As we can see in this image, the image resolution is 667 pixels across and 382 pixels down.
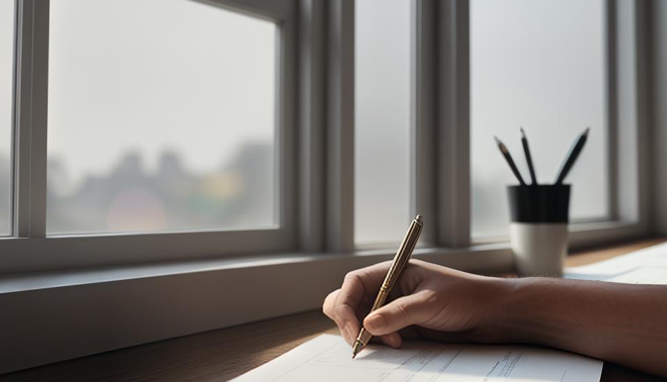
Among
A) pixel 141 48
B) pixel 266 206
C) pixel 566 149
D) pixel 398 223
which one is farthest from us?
pixel 566 149

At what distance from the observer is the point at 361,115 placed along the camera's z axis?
125 cm

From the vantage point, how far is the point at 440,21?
4.62 feet

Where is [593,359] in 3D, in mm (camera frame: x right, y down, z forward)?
(269, 175, 622)

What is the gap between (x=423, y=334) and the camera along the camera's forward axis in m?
0.71

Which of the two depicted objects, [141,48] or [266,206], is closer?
[141,48]

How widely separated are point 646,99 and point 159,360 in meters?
2.18

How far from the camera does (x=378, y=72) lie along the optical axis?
1294mm

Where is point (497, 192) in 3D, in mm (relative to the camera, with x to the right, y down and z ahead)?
(445, 6, 1639)

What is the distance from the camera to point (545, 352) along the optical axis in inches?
25.4

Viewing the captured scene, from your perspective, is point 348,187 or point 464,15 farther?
point 464,15

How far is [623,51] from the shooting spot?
7.35 ft

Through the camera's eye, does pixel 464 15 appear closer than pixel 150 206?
No

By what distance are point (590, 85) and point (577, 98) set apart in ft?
0.39

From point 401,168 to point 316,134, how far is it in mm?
289

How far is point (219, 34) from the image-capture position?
3.41 ft

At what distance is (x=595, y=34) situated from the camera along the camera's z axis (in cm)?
219

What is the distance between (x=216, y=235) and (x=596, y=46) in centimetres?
174

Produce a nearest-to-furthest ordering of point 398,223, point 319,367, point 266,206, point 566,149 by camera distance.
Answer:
point 319,367
point 266,206
point 398,223
point 566,149

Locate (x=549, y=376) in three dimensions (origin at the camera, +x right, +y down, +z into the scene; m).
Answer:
(0.20, 0.17, 0.55)

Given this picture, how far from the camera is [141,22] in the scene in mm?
924

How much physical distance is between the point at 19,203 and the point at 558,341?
2.22 feet

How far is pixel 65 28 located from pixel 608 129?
1951mm
